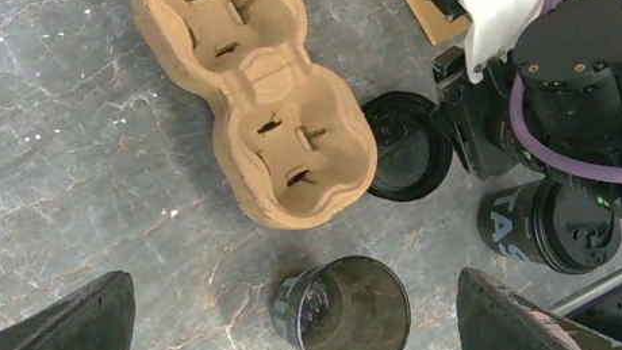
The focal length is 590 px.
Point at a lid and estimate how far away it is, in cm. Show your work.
Pixel: (415, 150)
Opposite edges: (404, 93), (413, 200)
Apparent span = sqrt((413 - 404)^2 + (200 - 93)^2) = 107 px
Actual span: about 9.2 cm
Depth = focal length * actual span / apparent span = 590 * 9.2 / 107 = 50.7 cm
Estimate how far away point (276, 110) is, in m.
0.430
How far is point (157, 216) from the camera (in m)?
0.446
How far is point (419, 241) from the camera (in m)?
0.538
